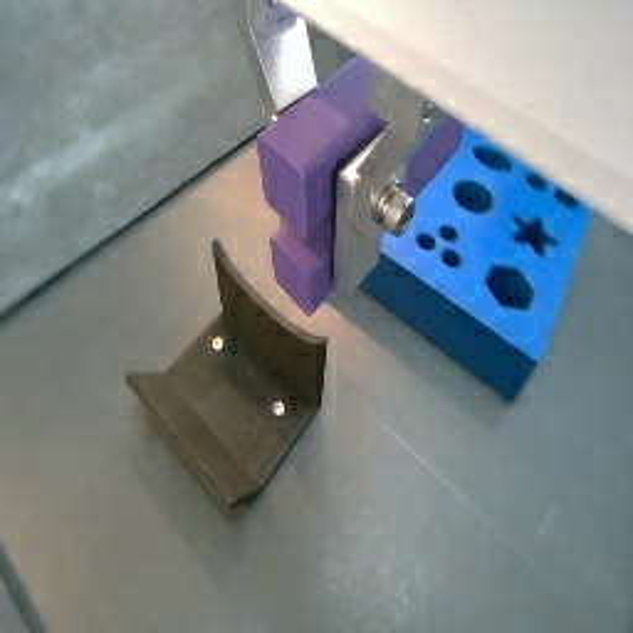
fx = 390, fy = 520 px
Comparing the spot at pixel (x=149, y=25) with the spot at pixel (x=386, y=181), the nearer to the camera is the spot at pixel (x=386, y=181).
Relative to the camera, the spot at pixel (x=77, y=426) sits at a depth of 32cm.
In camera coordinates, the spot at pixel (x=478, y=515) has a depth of 30cm.
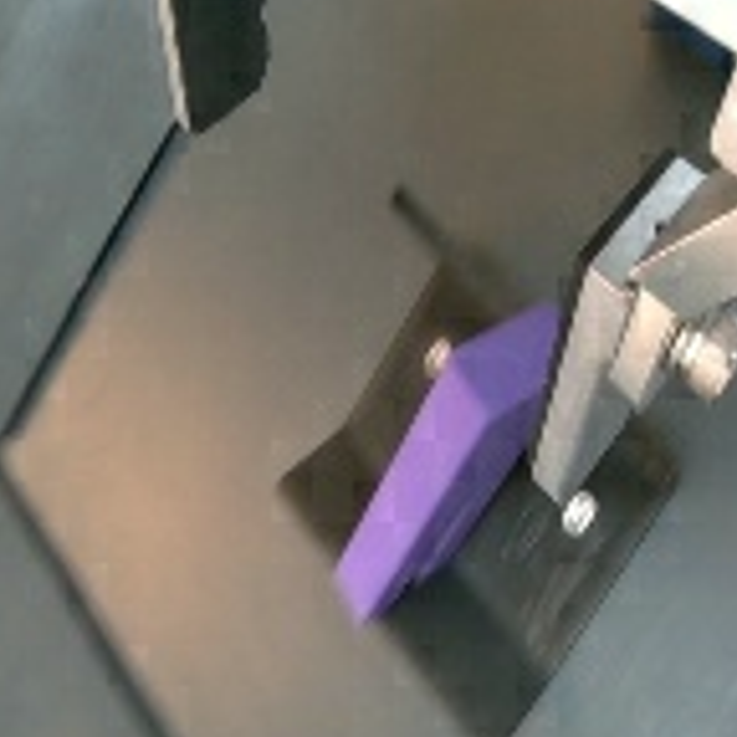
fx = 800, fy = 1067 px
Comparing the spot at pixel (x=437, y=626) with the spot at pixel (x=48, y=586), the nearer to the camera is the spot at pixel (x=437, y=626).
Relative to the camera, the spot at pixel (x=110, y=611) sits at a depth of 40cm.
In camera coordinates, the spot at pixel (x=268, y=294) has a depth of 39cm.
